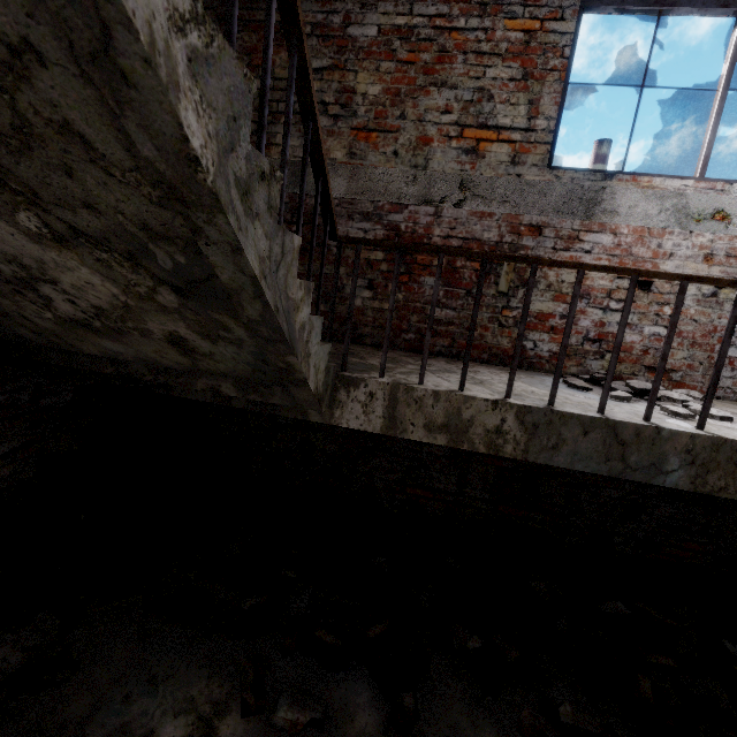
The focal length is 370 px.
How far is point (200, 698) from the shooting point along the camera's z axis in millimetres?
2023

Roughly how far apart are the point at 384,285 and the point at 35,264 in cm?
269

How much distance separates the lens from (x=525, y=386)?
2646 mm

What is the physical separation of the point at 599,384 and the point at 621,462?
1.27 meters

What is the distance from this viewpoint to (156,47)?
1.92 ft

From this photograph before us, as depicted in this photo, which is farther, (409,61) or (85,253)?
(409,61)

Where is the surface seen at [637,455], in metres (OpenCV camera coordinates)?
(1.46, 0.47, 1.99)

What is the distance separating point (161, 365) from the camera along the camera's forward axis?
214 cm

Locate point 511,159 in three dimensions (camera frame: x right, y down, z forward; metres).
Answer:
(1.28, -1.87, 3.29)

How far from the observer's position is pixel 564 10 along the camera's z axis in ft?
10.0

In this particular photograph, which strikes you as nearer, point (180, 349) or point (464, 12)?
point (180, 349)

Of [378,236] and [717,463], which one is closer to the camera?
[717,463]

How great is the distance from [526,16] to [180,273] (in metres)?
3.79

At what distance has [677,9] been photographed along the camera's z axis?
3051mm

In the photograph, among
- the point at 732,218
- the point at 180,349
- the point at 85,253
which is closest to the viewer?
the point at 85,253

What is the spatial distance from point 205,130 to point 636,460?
7.83 feet

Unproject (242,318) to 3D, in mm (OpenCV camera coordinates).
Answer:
(-493, -196, 1440)

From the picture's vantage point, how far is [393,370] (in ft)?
8.45

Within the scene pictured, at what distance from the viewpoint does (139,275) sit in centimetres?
131

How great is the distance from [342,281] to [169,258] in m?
2.60

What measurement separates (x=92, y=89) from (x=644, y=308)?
13.0ft

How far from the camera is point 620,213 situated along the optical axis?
3.22 m

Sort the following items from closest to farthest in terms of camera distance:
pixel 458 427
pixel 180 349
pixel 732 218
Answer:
pixel 180 349
pixel 458 427
pixel 732 218
